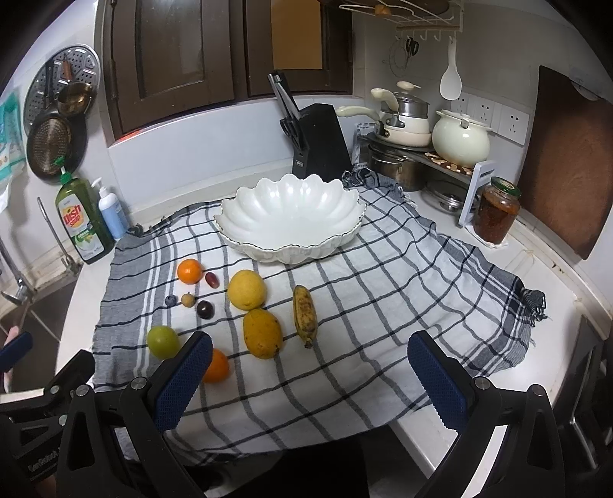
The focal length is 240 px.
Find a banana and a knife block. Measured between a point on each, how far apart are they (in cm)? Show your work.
Banana: pixel (305, 314), depth: about 30.4 cm
Knife block: pixel (320, 144), depth: about 55.4 cm
Difference across the image: about 37.4 cm
Depth difference = 55.4 - 30.4 = 25.0 cm
Distance = sqrt(difference across the image^2 + depth difference^2) = sqrt(37.4^2 + 25.0^2) = 45.0 cm
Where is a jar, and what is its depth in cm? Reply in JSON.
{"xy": [496, 217], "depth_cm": 39.9}
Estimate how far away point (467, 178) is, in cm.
42.2
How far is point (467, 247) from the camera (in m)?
0.410
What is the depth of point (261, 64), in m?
0.492
